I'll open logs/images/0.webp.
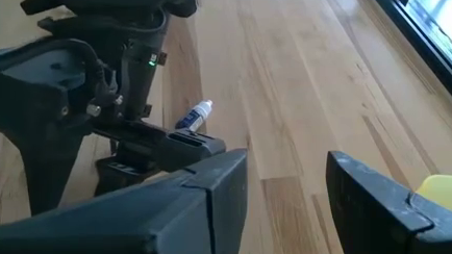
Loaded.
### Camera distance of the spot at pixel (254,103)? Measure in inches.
About 15 in.

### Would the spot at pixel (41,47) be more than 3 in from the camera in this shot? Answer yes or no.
Yes.

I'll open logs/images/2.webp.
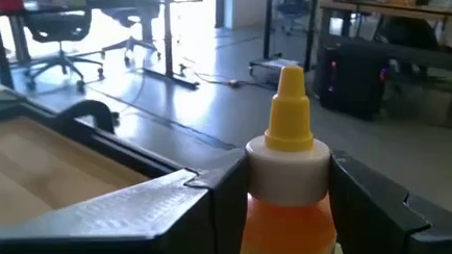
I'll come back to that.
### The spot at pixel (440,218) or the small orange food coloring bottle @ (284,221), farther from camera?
The small orange food coloring bottle @ (284,221).

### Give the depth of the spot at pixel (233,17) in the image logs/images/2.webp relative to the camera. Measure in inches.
About 200 in.

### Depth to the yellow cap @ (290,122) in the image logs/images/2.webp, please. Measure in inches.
About 4 in.

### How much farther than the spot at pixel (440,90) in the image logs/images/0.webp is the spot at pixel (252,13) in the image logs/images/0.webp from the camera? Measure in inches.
About 3 in.

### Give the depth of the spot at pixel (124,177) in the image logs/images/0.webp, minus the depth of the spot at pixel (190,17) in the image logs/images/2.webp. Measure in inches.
-168 in.

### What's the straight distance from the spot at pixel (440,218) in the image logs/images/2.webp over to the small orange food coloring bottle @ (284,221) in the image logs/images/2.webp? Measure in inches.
About 2 in.

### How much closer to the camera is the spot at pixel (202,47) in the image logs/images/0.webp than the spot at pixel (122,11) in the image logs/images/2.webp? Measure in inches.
121 in.

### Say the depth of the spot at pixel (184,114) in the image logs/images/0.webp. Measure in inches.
About 14 in.

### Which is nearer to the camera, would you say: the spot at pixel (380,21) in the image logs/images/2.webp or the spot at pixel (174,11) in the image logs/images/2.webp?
The spot at pixel (380,21) in the image logs/images/2.webp.

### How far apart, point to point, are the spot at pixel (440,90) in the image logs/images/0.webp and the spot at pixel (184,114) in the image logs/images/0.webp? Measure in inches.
About 13 in.

